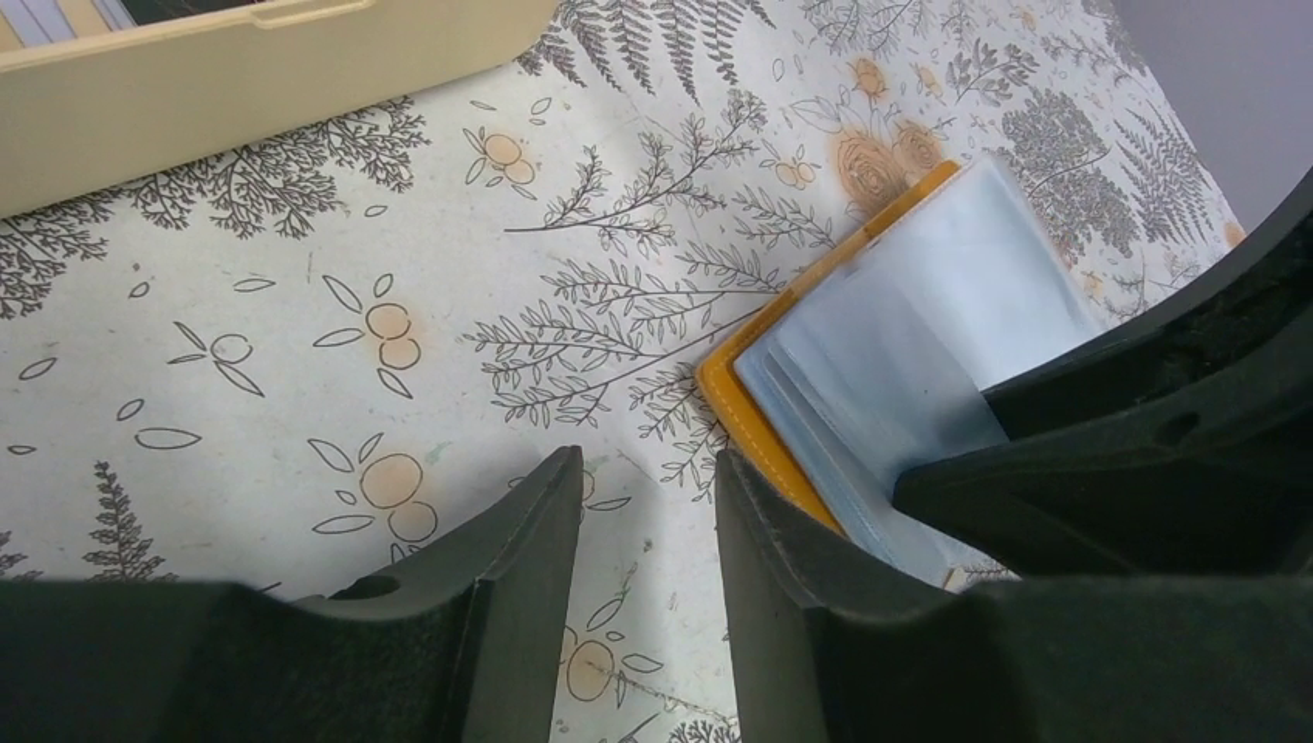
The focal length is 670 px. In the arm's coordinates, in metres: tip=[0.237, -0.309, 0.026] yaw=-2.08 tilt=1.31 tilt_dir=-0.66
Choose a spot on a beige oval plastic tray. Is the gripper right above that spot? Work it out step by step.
Beige oval plastic tray: at (124, 101)
Spot straight below the gripper: (608, 482)
Error right in the picture: about -0.106 m
Error up in the picture: about 0.045 m
Picture right, in the arm's axes = (cos(yaw), sin(yaw)) = (cos(-2.08), sin(-2.08)) = (-0.487, -0.873)
Picture up, in the arm's axes = (-sin(yaw), cos(yaw)) = (0.873, -0.487)
Move = error right * picture right + error up * picture up = -0.106 * (-0.487, -0.873) + 0.045 * (0.873, -0.487) = (0.091, 0.071) m
Target = tip + move = (0.237, -0.309) + (0.091, 0.071) = (0.328, -0.238) m
Distance to move = sqrt(0.091^2 + 0.071^2) = 0.115 m
Lined up (within 0.02 m)? 0.115 >= 0.02, so no
